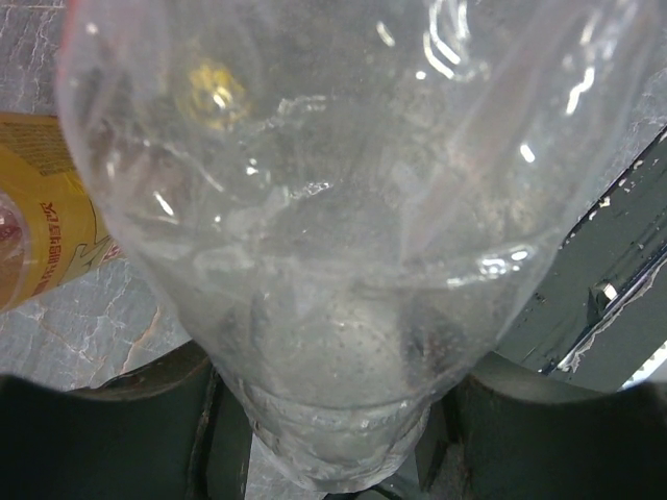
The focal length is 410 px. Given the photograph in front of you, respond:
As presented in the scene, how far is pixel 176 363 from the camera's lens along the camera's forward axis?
0.087 meters

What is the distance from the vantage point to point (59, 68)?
0.229m

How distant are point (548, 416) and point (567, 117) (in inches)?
10.80

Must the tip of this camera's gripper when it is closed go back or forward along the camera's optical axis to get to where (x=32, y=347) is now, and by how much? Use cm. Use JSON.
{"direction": "forward", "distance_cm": 11.9}

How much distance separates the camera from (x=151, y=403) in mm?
61

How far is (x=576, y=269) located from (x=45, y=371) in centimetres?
37.1

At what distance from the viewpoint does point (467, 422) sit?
0.074 m

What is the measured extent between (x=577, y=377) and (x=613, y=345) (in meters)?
0.034

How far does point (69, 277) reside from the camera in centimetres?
15.2

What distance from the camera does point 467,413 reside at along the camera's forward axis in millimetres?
74

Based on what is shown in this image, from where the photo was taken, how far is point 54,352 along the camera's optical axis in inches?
10.65

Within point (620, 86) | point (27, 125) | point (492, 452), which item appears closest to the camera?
point (492, 452)

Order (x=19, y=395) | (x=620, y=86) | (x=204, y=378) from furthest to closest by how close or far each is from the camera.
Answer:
(x=620, y=86) → (x=204, y=378) → (x=19, y=395)

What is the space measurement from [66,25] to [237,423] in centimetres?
24.7

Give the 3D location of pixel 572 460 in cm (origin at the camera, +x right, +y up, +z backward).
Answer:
(2.7, -2.4, -4.6)

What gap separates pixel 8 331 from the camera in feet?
0.870

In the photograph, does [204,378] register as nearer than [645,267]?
Yes

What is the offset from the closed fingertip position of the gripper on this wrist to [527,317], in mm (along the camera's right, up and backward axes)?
(136, -27, -140)

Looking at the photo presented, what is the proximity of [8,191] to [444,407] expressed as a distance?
13.3 centimetres

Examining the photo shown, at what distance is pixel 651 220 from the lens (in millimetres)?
279

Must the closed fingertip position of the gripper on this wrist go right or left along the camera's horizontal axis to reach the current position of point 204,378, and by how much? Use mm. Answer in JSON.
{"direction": "left", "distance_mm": 26}

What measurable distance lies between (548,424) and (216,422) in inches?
2.74

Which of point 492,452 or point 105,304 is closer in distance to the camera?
point 492,452

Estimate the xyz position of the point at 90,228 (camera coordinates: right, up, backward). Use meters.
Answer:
(-0.092, 0.008, -0.150)

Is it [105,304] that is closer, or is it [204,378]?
[204,378]

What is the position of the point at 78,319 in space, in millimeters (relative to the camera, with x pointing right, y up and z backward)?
(-172, -45, -267)

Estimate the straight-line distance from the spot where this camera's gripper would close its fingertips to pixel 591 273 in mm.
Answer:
224
